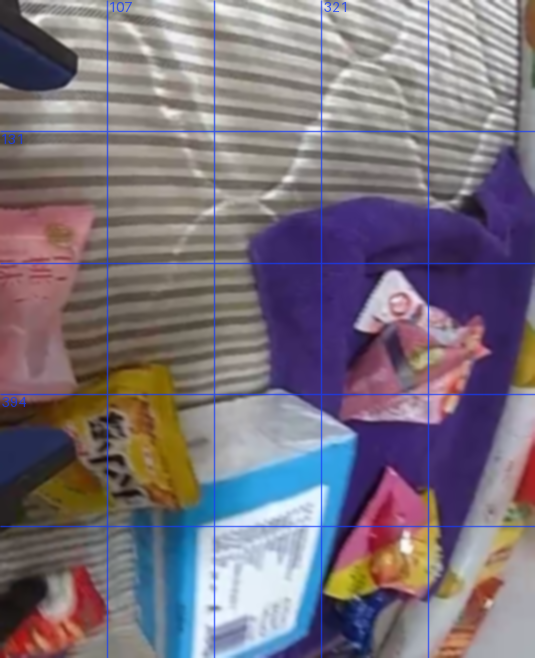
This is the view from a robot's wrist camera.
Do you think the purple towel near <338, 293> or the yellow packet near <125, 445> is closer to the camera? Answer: The yellow packet.
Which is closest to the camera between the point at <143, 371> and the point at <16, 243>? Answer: The point at <16, 243>.
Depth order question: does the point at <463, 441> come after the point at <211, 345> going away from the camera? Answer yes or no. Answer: Yes.
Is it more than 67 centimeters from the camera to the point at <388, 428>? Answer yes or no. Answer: No.
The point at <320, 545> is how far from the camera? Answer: 24.7 centimeters.
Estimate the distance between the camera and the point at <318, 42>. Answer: 22.0 centimeters.
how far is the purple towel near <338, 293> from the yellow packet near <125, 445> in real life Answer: 10.9 centimeters.
